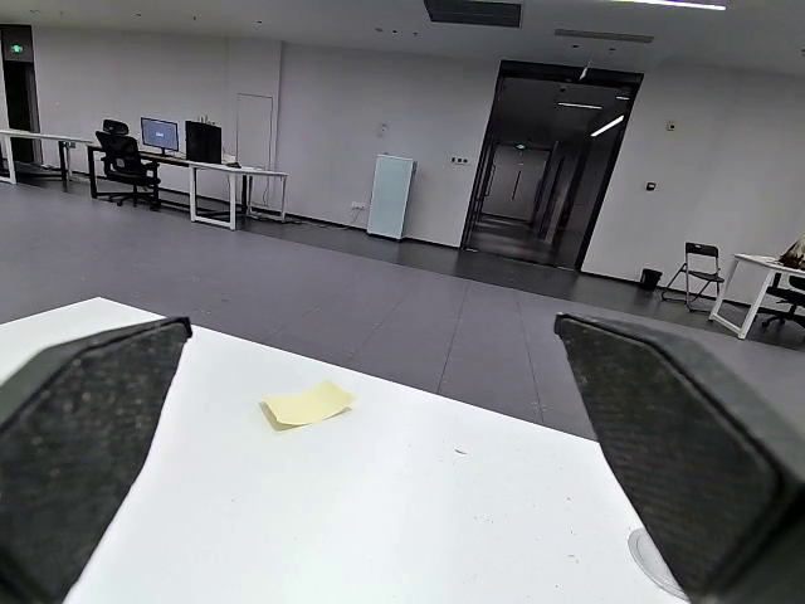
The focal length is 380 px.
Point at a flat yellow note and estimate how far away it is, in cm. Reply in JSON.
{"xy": [310, 404], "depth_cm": 45.0}
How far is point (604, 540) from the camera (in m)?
0.341
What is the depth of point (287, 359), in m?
0.548
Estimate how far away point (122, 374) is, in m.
0.076
